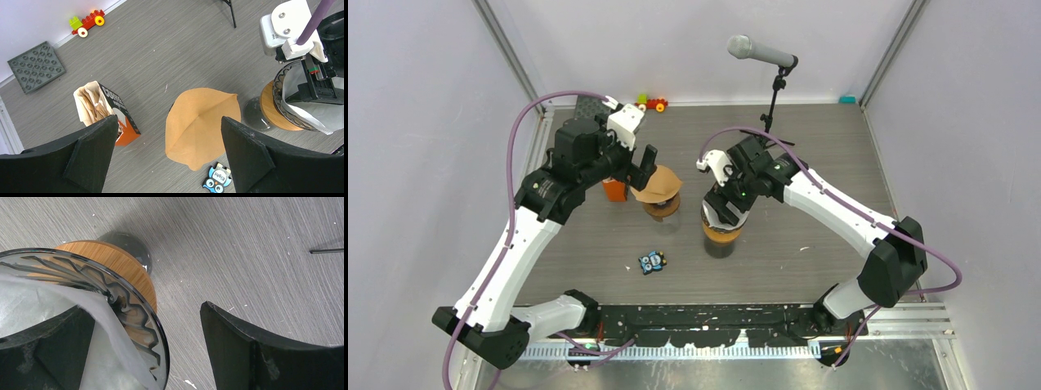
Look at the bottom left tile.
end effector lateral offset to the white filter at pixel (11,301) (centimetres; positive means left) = 6.8
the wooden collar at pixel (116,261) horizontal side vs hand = left
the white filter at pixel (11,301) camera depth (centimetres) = 10.1
